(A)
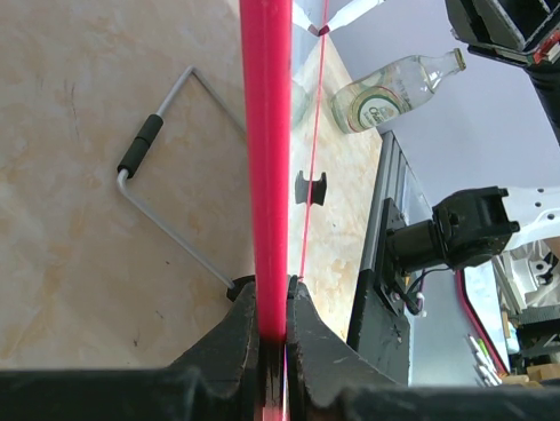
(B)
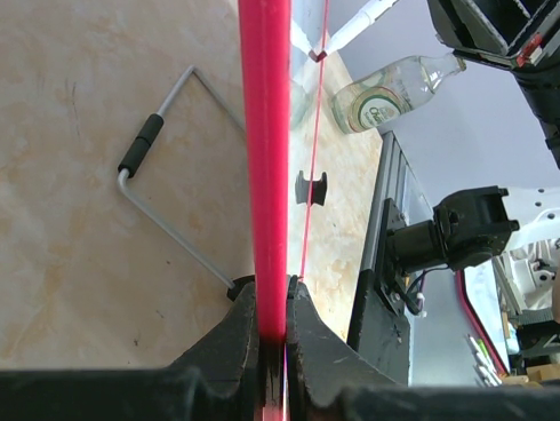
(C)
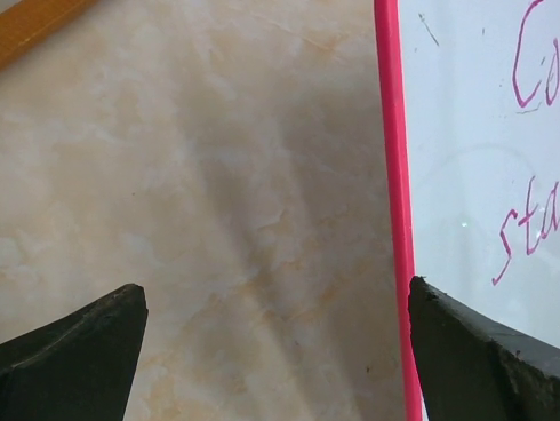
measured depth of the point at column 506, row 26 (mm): 183
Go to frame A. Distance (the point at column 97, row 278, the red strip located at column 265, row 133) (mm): 185
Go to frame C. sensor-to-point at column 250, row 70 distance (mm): 337
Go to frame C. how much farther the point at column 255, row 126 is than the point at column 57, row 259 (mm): 94
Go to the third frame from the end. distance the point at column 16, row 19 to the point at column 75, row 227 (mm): 109
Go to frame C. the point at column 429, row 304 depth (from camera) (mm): 120
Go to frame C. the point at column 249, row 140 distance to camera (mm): 311
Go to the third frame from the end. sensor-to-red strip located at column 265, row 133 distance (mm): 63
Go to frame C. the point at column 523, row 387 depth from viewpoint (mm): 77
